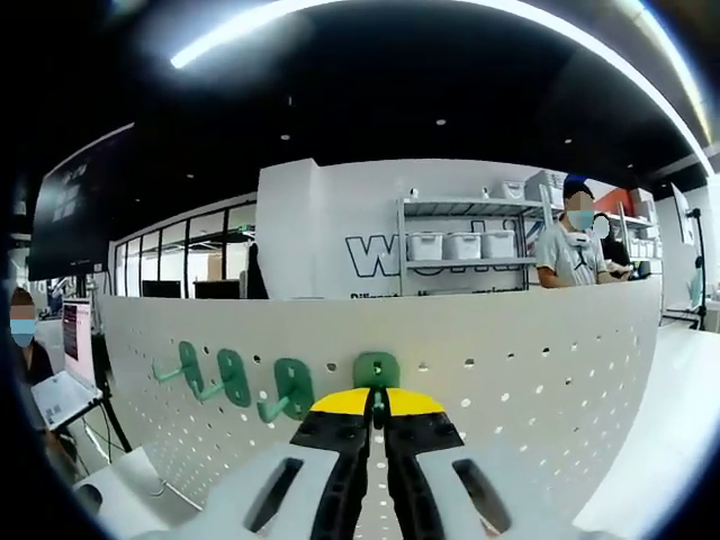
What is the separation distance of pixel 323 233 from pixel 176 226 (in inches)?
141.26

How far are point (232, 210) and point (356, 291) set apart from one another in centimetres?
263.6

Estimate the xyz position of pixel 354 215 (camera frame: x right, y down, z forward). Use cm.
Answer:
(-22.2, -69.7, 267.2)

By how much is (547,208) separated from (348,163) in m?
2.349

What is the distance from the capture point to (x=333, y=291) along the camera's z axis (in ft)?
8.764

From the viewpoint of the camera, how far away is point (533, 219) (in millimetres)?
2531

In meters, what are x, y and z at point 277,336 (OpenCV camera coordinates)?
(-0.058, 0.036, 0.130)

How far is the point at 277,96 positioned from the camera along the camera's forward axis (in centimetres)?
169.3

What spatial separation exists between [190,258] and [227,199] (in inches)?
54.78

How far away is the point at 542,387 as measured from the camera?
4.35 inches

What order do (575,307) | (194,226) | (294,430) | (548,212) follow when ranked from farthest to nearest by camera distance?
1. (194,226)
2. (548,212)
3. (294,430)
4. (575,307)

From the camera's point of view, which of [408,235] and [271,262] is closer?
[408,235]

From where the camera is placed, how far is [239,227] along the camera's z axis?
3353 mm

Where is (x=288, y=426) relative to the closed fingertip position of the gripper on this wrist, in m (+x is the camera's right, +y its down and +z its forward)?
(-0.069, 0.047, 0.002)

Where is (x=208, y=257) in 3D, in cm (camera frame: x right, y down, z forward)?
(-294.7, -33.8, 348.3)

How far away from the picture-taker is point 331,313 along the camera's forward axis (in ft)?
0.414

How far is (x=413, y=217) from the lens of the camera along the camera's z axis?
2563 millimetres

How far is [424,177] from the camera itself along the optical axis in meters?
2.581

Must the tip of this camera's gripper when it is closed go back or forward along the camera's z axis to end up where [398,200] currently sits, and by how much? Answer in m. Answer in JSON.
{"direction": "forward", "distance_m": 1.872}

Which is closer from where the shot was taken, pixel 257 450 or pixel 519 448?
pixel 519 448

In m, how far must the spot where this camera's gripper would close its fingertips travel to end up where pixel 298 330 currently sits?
0.060

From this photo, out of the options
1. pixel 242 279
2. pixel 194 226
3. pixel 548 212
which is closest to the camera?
pixel 548 212

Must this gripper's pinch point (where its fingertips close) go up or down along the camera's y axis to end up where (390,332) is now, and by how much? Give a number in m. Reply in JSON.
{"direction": "up", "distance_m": 0.026}

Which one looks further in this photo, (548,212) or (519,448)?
(548,212)

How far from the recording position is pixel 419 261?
2.009 metres

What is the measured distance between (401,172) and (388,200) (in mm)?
392

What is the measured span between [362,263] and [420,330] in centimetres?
254.2
